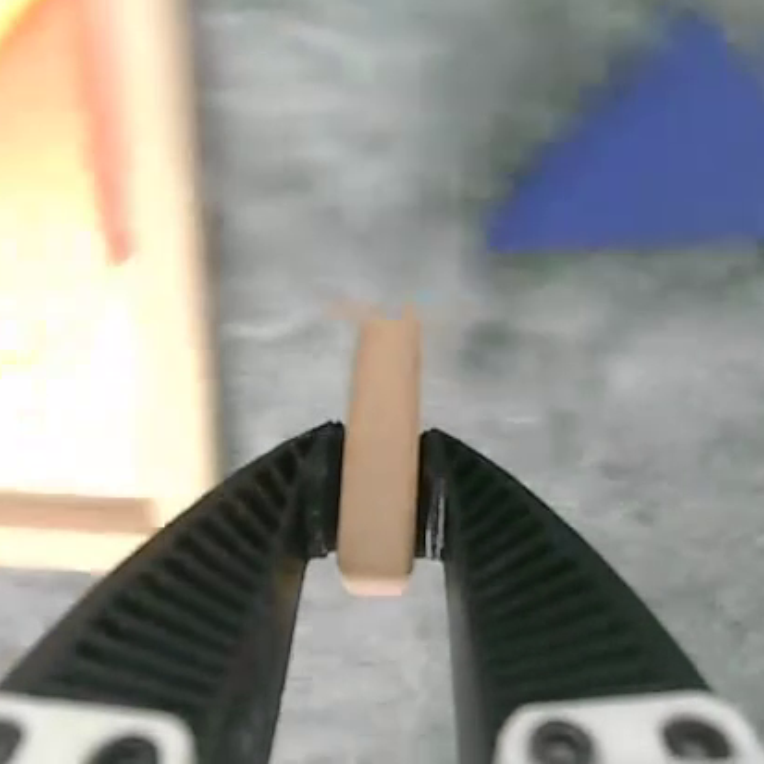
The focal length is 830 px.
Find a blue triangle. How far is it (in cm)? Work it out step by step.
Location: (694, 158)
Endpoints: (688, 17), (700, 244)
Span in pixels = √((700 - 688)² + (244 - 17)²) = 227 px
Actual span ≈ 3.5 cm
Depth = focal length × actual span / span in pixels = 830 × 3.5 / 227 = 12.8 cm
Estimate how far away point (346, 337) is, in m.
0.152
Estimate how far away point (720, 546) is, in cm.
16.8
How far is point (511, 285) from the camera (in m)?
0.147
